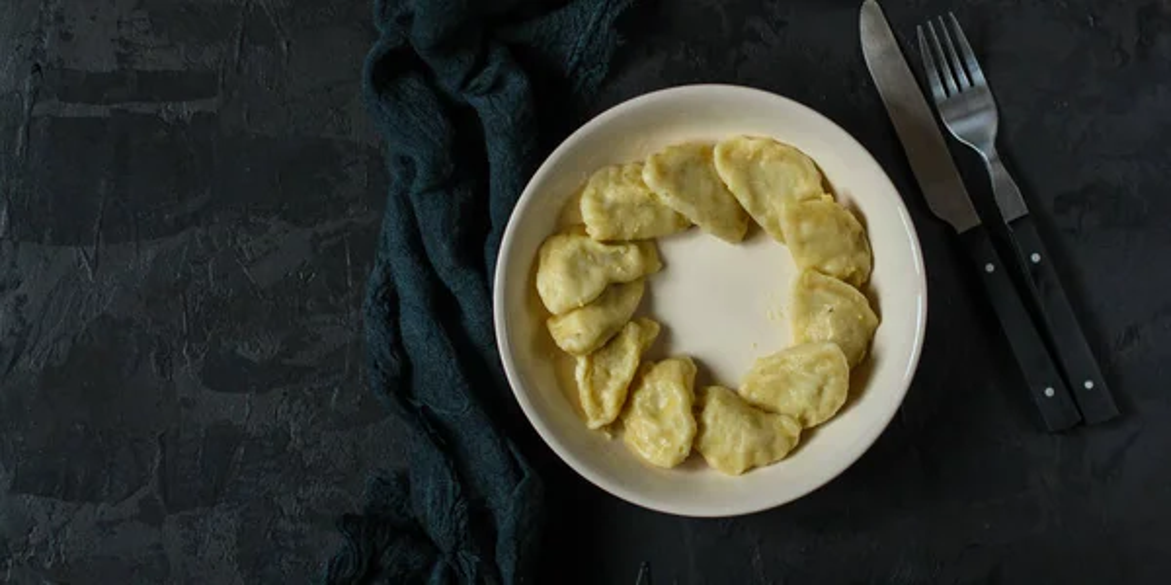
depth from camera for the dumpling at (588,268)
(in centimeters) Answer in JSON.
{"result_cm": 92.8}
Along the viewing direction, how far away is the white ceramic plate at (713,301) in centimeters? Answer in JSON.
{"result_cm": 93.9}
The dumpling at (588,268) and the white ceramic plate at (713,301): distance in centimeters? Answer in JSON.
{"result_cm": 6.6}
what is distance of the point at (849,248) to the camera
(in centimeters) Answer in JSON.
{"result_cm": 91.6}
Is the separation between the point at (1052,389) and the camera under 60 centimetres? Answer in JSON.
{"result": false}
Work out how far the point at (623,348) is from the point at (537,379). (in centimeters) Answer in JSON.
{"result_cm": 4.5}
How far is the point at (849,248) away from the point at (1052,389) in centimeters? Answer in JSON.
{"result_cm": 12.7}
